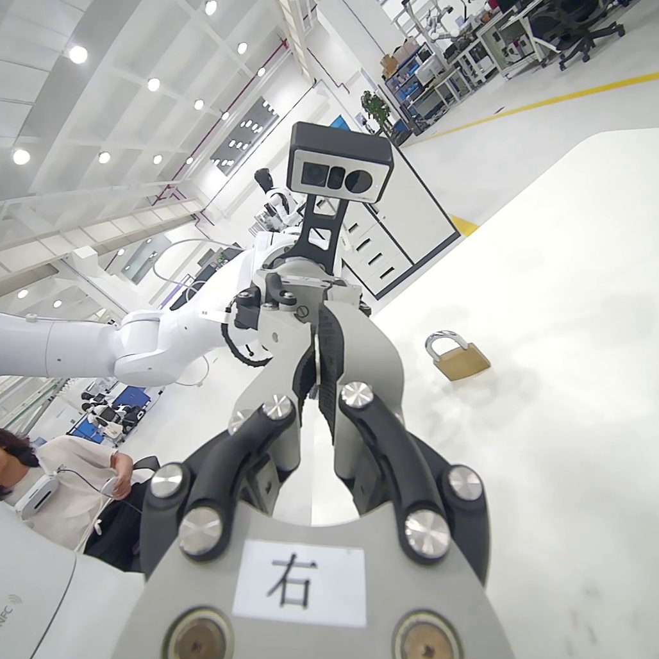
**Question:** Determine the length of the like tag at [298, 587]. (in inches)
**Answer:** 0.9 in

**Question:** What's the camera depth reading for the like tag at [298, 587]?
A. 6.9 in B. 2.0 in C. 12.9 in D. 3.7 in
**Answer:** B. 2.0 in

